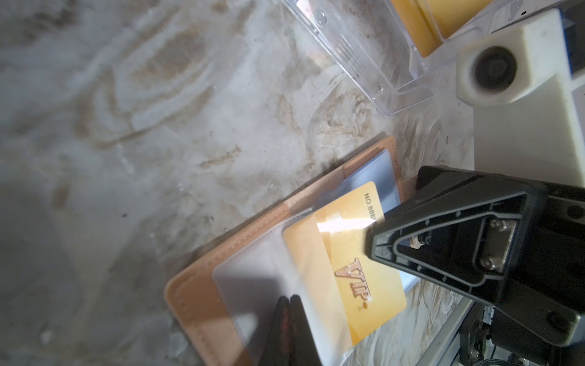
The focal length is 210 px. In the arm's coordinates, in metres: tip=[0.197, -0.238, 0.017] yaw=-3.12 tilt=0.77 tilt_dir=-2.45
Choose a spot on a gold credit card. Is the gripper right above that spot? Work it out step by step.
Gold credit card: at (370, 291)
Where the gripper would land: (275, 302)
Gap right in the image ≈ 0.053 m
Gap up in the image ≈ -0.003 m
Image right, in the arm's axes = (cos(yaw), sin(yaw)) = (cos(-3.12), sin(-3.12)) = (-1.000, -0.022)
Image up, in the arm's axes = (-sin(yaw), cos(yaw)) = (0.022, -1.000)
Move = gap right × image right + gap up × image up = 0.053 × (-1.000, -0.022) + (-0.003) × (0.022, -1.000) = (-0.053, 0.002) m
Target = tip + move = (0.197, -0.238) + (-0.053, 0.002) = (0.144, -0.236) m
Distance to move = √((-0.053)² + 0.002²) = 0.053 m
Lined up (within 0.02 m)? 0.053 ≥ 0.02, so no
